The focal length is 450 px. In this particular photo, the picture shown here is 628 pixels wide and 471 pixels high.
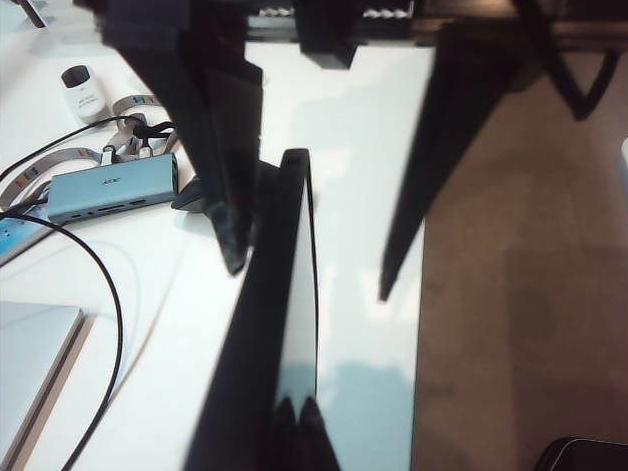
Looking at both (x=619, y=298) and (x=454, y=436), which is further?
(x=619, y=298)

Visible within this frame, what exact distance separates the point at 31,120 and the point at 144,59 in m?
0.560

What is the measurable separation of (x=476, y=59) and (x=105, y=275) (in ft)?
1.166

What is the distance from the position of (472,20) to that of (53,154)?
0.529 metres

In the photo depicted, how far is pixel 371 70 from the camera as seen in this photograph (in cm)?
52.4

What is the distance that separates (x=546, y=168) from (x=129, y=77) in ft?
3.929

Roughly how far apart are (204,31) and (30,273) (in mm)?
378

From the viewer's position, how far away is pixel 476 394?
40.05 inches

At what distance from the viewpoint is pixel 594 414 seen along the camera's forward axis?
95.2cm

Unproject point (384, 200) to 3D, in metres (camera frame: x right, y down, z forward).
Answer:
(0.062, -0.031, 0.399)

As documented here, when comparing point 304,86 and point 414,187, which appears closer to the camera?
point 414,187

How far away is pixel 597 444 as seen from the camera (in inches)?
35.23

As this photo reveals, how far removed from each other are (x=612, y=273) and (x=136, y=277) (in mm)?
1164

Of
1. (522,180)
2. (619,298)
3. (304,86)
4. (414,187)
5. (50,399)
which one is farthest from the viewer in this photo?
(522,180)

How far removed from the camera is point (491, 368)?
1.046 m

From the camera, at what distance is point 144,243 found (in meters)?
0.420

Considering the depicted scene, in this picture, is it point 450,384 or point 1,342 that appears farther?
point 450,384

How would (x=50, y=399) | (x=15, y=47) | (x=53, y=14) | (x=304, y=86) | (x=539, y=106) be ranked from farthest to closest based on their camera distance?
(x=539, y=106), (x=15, y=47), (x=53, y=14), (x=304, y=86), (x=50, y=399)

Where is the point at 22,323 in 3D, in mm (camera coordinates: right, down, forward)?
(-235, 71, 372)

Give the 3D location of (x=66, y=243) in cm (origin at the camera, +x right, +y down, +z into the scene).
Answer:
(-23.5, 0.8, 43.8)

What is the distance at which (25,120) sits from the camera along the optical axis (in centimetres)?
59.1

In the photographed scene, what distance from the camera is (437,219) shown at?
4.343 feet

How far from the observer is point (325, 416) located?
0.294 meters
